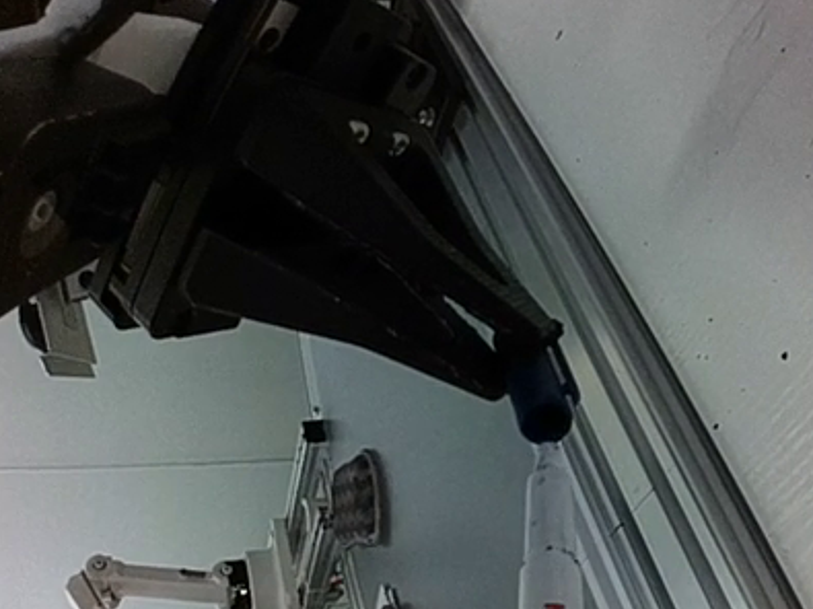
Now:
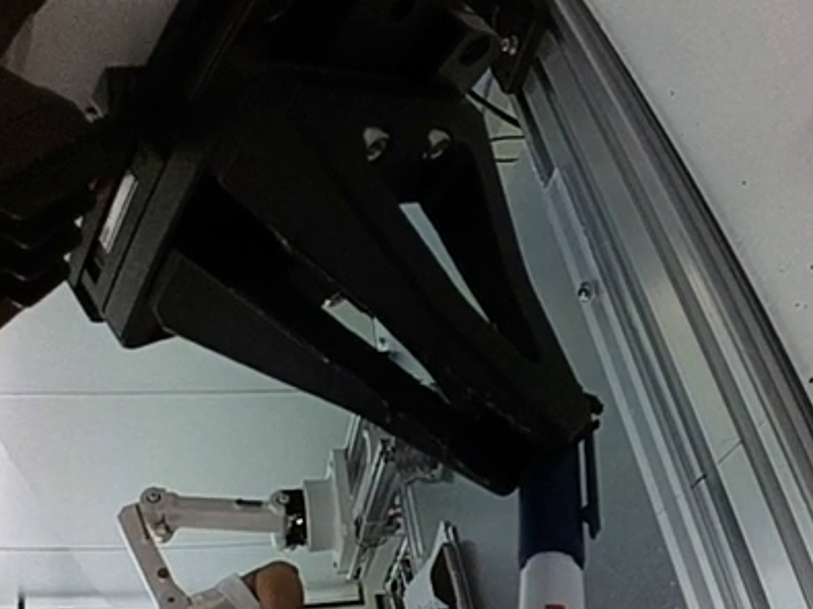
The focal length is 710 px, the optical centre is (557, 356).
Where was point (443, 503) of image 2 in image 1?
[382, 566]
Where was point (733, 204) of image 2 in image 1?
[636, 264]
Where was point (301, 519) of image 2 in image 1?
[245, 589]
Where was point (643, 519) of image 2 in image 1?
hidden
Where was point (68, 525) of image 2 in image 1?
[13, 603]
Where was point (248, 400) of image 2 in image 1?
[187, 473]
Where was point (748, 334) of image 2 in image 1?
[654, 386]
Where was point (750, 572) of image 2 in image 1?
out of view
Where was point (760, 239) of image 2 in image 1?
[662, 296]
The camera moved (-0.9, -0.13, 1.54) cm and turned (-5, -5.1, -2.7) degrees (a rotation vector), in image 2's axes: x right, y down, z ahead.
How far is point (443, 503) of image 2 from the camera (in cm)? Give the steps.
Match in image 1: (382, 566)
Lens distortion: too large to triangulate
Depth by eye ≈ 62.7 cm
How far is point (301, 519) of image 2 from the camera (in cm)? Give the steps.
Match in image 1: (245, 589)
Lens distortion: too large to triangulate
Depth by eye ≈ 97.5 cm
